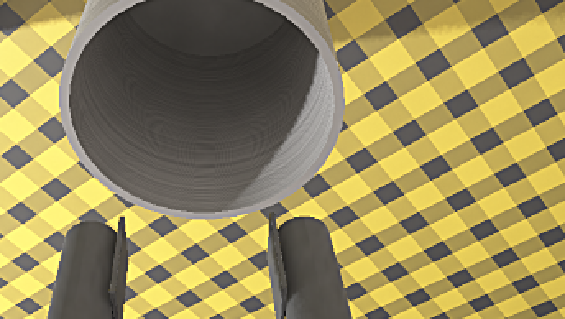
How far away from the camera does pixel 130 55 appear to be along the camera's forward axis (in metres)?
0.279

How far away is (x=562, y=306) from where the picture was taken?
0.440 metres

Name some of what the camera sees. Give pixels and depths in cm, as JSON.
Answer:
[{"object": "mug", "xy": [204, 60], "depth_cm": 31.0}]

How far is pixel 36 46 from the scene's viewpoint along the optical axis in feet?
1.013

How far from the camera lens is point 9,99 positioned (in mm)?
325

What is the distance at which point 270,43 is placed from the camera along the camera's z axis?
0.996 ft

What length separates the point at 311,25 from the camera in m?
0.191

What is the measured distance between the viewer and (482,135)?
357 mm
